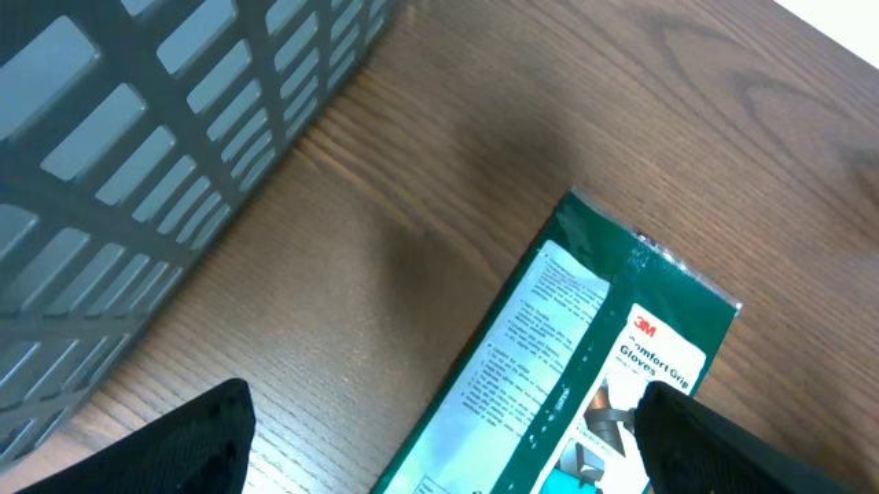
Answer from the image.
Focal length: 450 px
### Exercise: find the lateral displacement from the fingertips to the green glove pack located at 606,321.
Right by 4.1 inches.

### Would a 10 inches advance of the TCP along its approach vector fall short of the green glove pack located at 606,321? Return a boolean.
False

